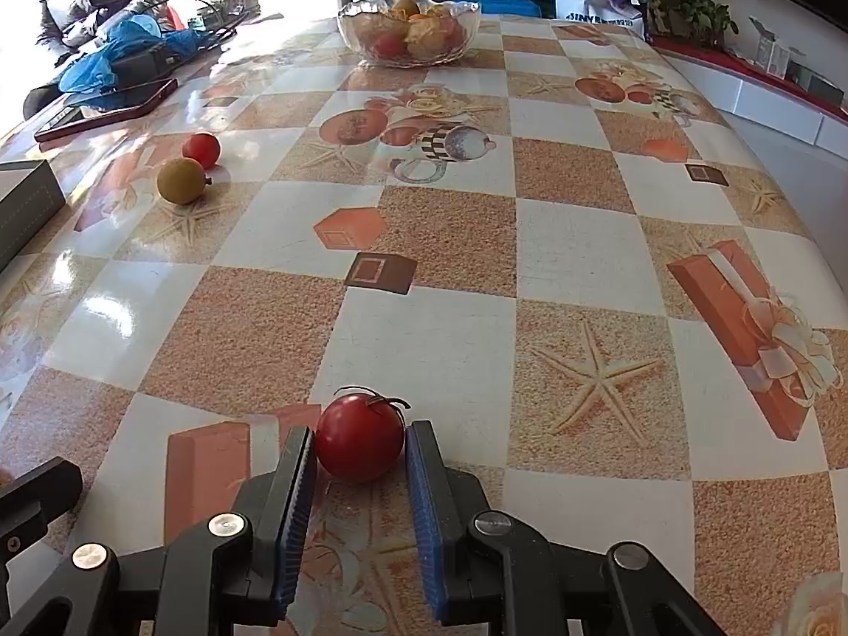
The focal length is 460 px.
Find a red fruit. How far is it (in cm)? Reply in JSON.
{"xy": [362, 428], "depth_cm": 11.2}
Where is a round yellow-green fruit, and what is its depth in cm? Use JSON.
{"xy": [181, 178], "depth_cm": 21.5}
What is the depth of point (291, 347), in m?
0.157
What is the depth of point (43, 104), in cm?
108.0
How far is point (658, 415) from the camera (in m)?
0.122
